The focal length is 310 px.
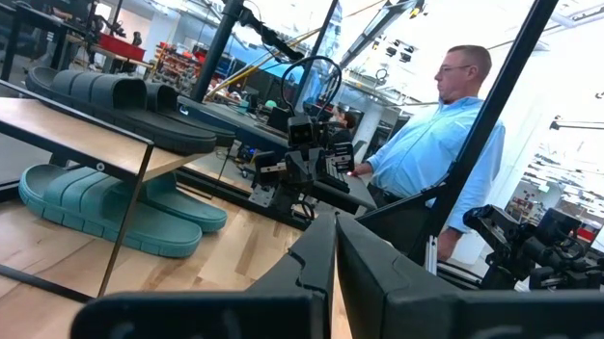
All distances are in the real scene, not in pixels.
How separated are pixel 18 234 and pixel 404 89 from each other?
12.437ft

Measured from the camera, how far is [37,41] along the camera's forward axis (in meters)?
2.382

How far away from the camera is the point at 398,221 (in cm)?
76.0

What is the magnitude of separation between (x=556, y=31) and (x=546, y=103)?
25.30 inches

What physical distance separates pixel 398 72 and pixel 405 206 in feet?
10.646

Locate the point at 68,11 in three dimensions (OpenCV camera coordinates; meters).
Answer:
(-1.830, -1.242, 2.459)

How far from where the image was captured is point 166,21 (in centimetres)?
325.8

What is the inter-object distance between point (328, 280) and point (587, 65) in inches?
143.37

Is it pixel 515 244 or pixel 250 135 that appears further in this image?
pixel 250 135

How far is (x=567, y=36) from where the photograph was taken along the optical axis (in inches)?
104.79

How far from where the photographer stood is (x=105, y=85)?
373 mm

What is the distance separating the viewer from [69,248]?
32.1 centimetres

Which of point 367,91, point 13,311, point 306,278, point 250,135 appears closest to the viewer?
point 306,278

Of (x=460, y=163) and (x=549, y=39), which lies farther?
(x=549, y=39)

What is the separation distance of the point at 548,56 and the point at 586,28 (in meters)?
0.299

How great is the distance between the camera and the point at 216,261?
0.401 meters

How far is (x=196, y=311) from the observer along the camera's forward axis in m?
0.035

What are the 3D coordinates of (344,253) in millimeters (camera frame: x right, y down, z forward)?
(12, 23, 85)

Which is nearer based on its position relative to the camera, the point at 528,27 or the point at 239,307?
the point at 239,307

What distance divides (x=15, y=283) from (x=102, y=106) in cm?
20.3

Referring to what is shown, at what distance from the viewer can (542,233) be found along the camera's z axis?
21.49 inches

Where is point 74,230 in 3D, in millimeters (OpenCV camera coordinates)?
(-255, 69, 350)

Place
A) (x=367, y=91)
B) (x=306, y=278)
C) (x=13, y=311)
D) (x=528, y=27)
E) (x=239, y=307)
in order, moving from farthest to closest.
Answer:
1. (x=367, y=91)
2. (x=528, y=27)
3. (x=13, y=311)
4. (x=306, y=278)
5. (x=239, y=307)
